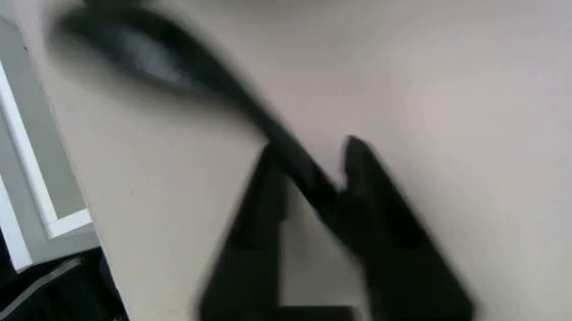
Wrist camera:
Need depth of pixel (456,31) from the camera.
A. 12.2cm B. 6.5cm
A

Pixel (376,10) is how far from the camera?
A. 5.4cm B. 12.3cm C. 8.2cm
B

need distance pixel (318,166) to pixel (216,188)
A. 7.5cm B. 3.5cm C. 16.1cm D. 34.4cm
B

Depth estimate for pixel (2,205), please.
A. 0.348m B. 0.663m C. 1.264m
A

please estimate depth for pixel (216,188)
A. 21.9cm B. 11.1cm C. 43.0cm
B

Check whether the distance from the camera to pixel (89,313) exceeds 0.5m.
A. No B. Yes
B

